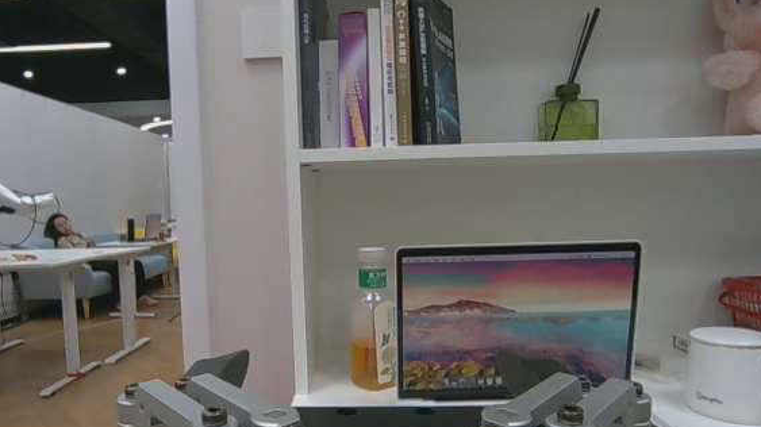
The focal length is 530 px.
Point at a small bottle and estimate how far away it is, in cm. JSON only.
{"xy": [373, 319], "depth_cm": 74.7}
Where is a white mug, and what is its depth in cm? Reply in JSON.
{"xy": [730, 360], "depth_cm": 61.2}
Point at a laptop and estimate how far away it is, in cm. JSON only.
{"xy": [496, 318], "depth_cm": 65.9}
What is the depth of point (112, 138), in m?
5.842
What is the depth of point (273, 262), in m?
0.988
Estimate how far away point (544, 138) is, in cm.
91.4
